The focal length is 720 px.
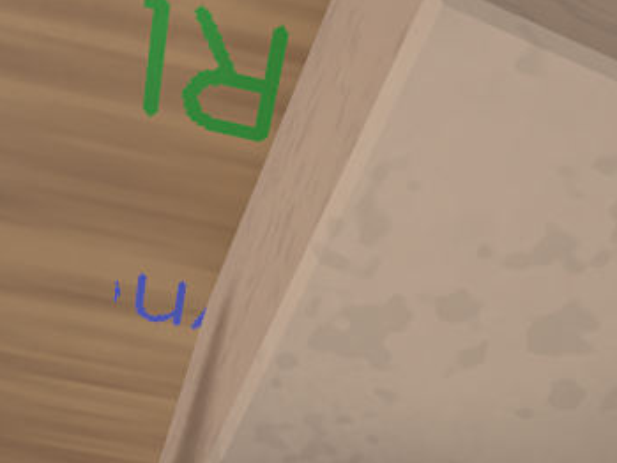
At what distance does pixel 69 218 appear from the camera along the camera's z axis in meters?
0.13

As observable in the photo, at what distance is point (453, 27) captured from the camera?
34 millimetres

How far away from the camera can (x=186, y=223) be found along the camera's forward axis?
5.17 inches

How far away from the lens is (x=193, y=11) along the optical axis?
111mm

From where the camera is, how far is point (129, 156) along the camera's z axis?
12.5cm

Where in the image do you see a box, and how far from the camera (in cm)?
(490, 262), 4.1 cm

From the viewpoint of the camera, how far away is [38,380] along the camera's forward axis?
153 mm

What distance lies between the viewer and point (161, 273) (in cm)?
13.7
